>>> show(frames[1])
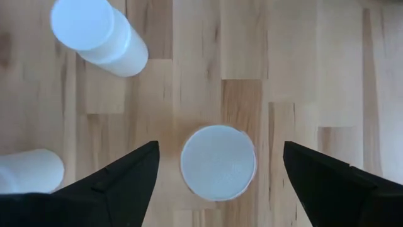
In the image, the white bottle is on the left.
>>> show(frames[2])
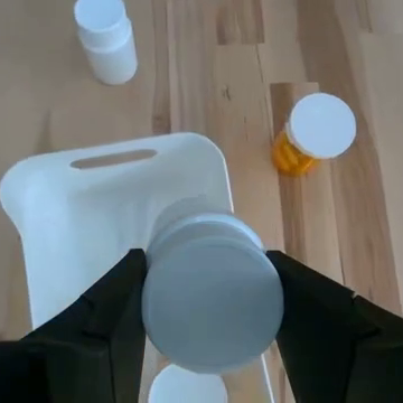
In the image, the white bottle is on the left.
